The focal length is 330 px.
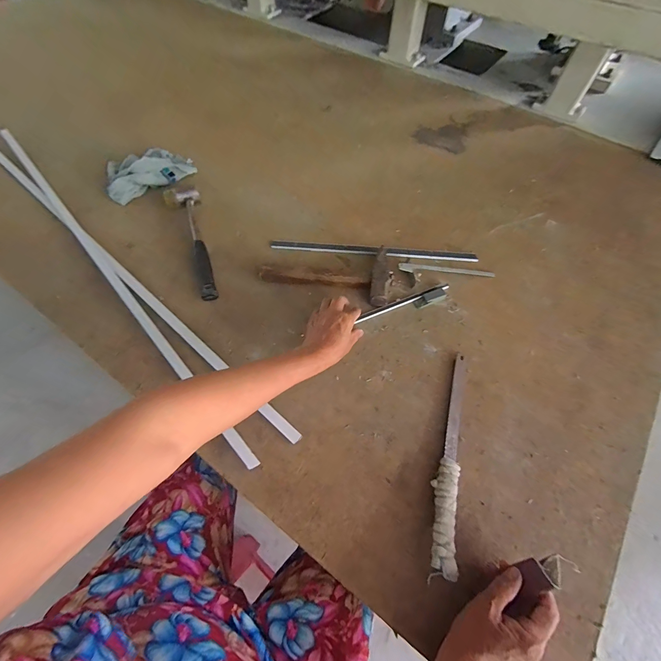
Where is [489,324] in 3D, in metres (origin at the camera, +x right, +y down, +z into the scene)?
(0.284, -0.011, 0.586)

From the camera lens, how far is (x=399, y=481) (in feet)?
1.518

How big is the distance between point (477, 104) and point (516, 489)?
37.55 inches

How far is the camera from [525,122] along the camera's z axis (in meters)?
0.857

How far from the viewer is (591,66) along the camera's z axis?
794mm

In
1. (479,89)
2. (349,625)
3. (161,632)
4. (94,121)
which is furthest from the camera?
(94,121)

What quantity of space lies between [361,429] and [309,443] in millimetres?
80

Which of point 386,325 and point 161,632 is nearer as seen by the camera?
point 161,632

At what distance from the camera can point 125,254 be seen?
2.161 feet

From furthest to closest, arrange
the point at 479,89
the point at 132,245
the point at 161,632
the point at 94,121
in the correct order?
the point at 94,121
the point at 479,89
the point at 132,245
the point at 161,632

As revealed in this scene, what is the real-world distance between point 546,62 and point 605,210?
2.188 ft

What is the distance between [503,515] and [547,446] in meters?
0.125

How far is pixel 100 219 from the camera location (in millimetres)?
722

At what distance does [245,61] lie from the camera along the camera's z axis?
96.5cm

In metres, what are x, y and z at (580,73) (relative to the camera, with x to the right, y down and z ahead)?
(0.614, -0.633, 0.811)

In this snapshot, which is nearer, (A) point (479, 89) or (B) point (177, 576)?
(B) point (177, 576)

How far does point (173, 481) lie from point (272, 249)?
1.426ft

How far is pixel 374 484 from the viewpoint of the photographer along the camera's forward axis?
18.20 inches

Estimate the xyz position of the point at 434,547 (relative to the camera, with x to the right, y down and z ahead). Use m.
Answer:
(0.128, 0.267, 0.406)

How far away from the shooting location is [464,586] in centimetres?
39.2

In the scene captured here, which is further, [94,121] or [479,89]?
[94,121]

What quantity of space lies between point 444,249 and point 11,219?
2.934ft

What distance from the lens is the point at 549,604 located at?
35.3 centimetres
